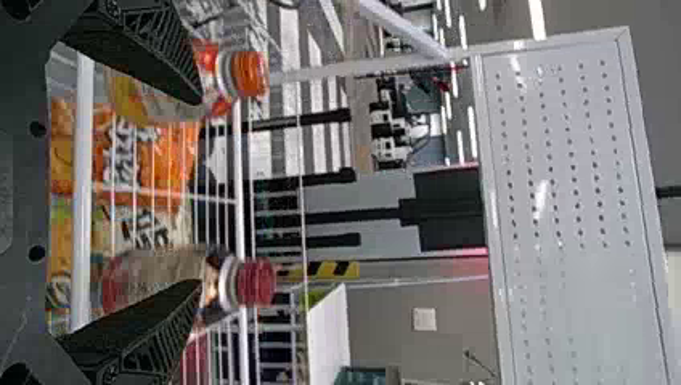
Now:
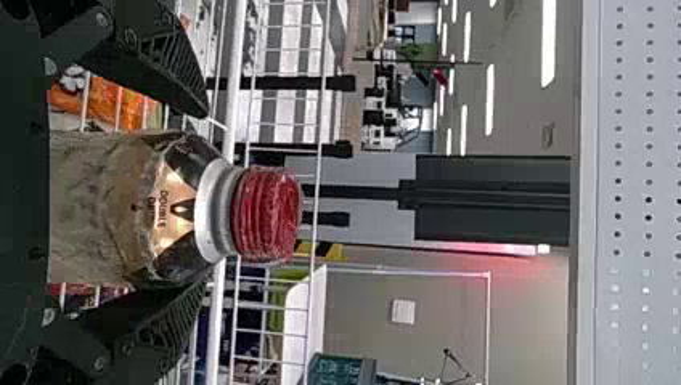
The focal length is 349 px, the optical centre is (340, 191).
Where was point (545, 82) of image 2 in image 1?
hidden
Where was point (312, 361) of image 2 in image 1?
[340, 375]
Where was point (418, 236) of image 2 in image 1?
[424, 248]
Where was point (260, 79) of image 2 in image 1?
[267, 121]
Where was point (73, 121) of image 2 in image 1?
[132, 210]
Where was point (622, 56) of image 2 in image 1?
[504, 122]
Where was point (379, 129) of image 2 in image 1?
[389, 140]
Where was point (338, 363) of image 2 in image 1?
[364, 374]
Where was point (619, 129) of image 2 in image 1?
[509, 174]
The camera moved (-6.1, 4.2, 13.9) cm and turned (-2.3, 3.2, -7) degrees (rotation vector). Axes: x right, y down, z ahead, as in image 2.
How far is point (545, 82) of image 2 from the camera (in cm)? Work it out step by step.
Match in image 1: hidden, so can't triangulate
Depth ≈ 384.0 cm
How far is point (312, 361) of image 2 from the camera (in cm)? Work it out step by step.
Match in image 1: (340, 375)
Lens distortion: small
With the camera's turn undone = (340, 375) rotated by (2.3, -3.2, 7) degrees = (300, 356)
Disparity in x = 300 - 312 = -12 px
Pixels from centre = 300 - 340 = -40 px
Depth = (focal length · move right - pixels from centre · move ahead) / disparity = (349 · (-6.1) - (-40) · 13.9) / (-12) = (-2128.9 - (-556)) / (-12) = -1572.9 / (-12) = 131.1 cm
